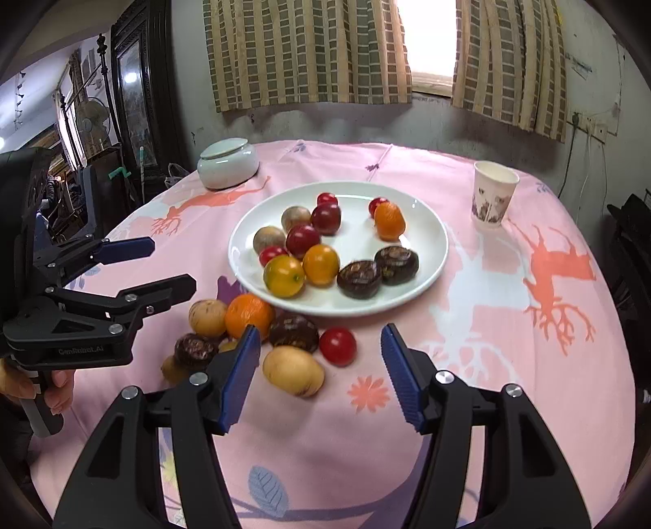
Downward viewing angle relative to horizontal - 44°
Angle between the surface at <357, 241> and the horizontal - 2°
